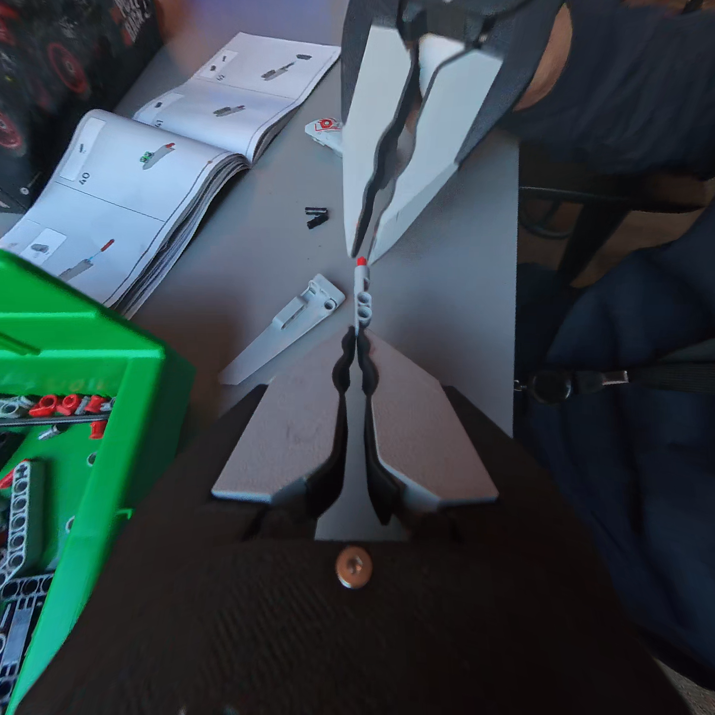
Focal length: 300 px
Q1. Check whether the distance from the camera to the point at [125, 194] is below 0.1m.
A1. No

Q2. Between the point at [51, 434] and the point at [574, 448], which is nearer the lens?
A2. point at [51, 434]

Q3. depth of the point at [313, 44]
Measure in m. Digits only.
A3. 0.324

